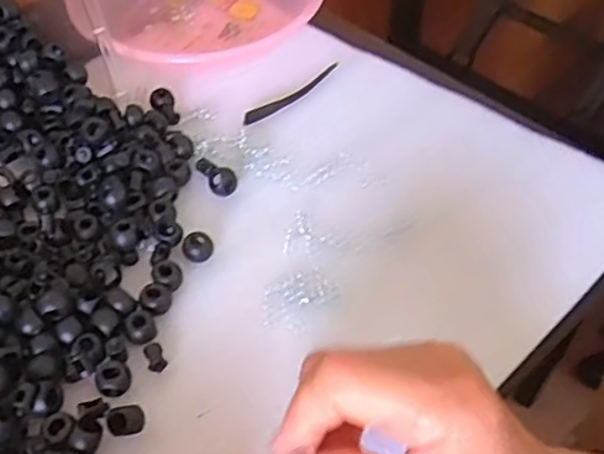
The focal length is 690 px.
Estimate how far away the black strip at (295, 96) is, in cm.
48.7
